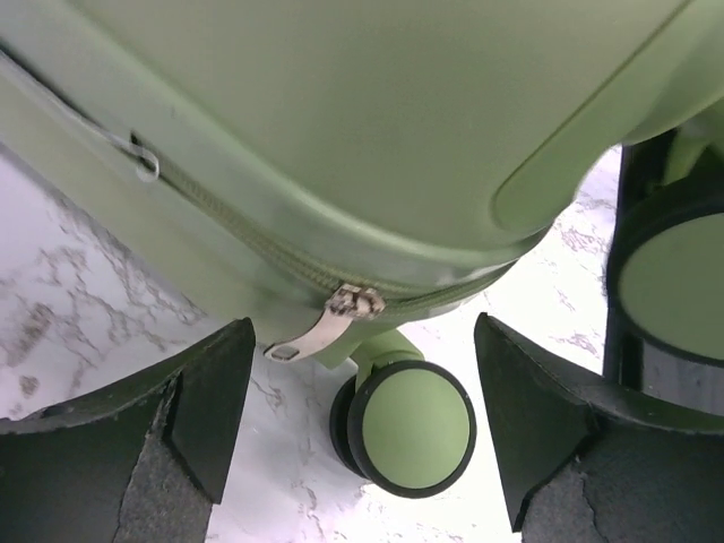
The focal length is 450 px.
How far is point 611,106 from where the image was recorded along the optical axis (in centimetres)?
7.8

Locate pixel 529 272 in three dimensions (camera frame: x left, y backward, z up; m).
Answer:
(-0.123, -0.336, 0.001)

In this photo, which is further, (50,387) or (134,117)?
(50,387)

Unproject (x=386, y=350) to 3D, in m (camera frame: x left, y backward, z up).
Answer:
(-0.008, -0.198, -0.034)

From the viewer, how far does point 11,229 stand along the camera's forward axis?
0.628 feet

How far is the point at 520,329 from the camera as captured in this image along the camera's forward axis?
305mm

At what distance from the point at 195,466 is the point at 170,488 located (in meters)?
0.012

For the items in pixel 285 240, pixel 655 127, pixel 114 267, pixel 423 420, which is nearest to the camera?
pixel 655 127

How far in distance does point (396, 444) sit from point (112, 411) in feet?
0.372

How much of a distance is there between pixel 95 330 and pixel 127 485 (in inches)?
5.54

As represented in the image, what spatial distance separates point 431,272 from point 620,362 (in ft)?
1.008

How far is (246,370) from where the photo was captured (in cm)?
14.0

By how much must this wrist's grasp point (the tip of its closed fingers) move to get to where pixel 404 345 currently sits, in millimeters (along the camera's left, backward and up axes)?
(-18, -56, -15)

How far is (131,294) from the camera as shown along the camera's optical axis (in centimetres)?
20.2

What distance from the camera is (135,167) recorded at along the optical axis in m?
0.118

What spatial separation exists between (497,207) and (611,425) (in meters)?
0.049

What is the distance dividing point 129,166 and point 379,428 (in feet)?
0.396

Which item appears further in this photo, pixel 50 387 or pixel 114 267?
pixel 114 267

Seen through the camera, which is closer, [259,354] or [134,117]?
[134,117]

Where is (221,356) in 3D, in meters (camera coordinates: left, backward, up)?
(0.039, -0.117, -0.022)

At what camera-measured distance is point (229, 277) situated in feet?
0.477

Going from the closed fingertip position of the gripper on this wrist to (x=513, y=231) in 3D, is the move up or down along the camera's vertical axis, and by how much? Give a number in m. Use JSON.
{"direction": "up", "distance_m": 0.028}

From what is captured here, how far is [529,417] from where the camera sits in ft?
0.323

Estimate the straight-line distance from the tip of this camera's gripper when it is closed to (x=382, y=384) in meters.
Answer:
0.035

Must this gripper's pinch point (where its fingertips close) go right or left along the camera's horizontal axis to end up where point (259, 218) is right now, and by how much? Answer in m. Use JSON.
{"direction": "left", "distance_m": 0.024}

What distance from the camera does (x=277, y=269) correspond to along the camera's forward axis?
0.392 feet

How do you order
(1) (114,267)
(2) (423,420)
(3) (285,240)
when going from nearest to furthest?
1. (3) (285,240)
2. (2) (423,420)
3. (1) (114,267)
